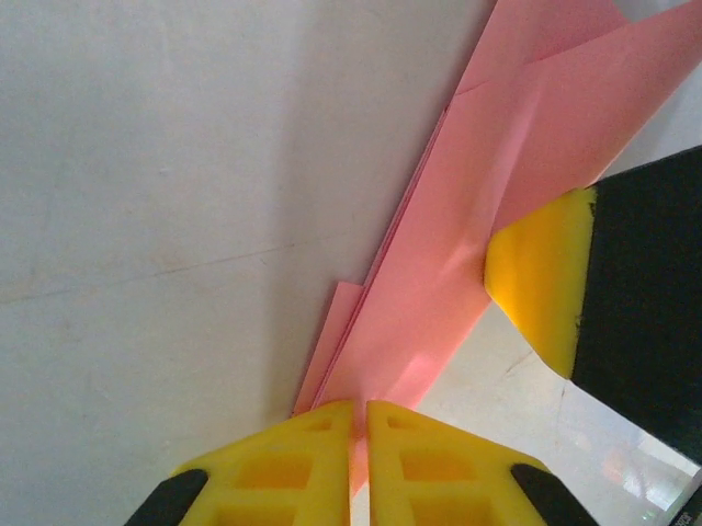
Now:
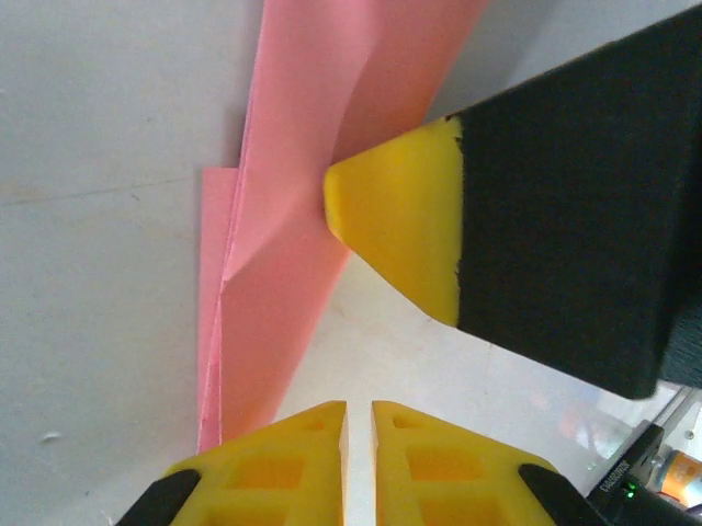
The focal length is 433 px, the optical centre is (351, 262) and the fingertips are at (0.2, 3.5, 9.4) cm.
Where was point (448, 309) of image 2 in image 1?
[565, 360]
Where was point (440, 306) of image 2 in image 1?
[558, 357]
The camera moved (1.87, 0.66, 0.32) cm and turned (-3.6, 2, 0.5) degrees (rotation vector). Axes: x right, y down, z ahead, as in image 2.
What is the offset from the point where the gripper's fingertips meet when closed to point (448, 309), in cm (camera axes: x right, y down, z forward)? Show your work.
Match in image 1: (565, 360)
Lens distortion: small
With the camera's turn undone = (565, 360) rotated by (3.6, -2, -0.5) degrees = (545, 329)
Disparity in x = 545 − 448 = 97 px
Pixels from centre = 545 − 351 = 194 px
Depth = (focal length × move right − pixels from centre × move ahead) ÷ disparity = (433 × 1.87 − 194 × 0.32) ÷ 97 = (809.71 − 62.08) ÷ 97 = 747.63 ÷ 97 = 7.7 cm
Right of the camera = (x − centre x) × depth ÷ focal length = (448 − 351) × 7.7 ÷ 433 = 1.7 cm
Down from the camera = (y − centre y) × depth ÷ focal length = (309 − 262) × 7.7 ÷ 433 = 0.8 cm
From the fingertips = (right, down, depth) − fingertips = (1.7, 0.8, 7.7) − (0.2, 3.5, 9.4) = (1.5, -2.7, -1.7) cm
Between the fingers? no
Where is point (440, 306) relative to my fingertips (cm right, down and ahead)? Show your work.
Match in image 1: (558, 357)
Lens distortion: small
With the camera's turn undone = (558, 357) rotated by (3.6, -2, -0.5) degrees = (538, 326)
Disparity in x = 538 − 440 = 98 px
Pixels from centre = 538 − 351 = 187 px
Depth = (focal length × move right − pixels from centre × move ahead) ÷ disparity = (433 × 1.87 − 187 × 0.32) ÷ 98 = (809.71 − 59.84) ÷ 98 = 749.87 ÷ 98 = 7.7 cm
Right of the camera = (x − centre x) × depth ÷ focal length = (440 − 351) × 7.7 ÷ 433 = 1.6 cm
Down from the camera = (y − centre y) × depth ÷ focal length = (306 − 262) × 7.7 ÷ 433 = 0.8 cm
From the fingertips = (right, down, depth) − fingertips = (1.6, 0.8, 7.7) − (0.2, 3.5, 9.4) = (1.4, -2.7, -1.7) cm
Between the fingers? no
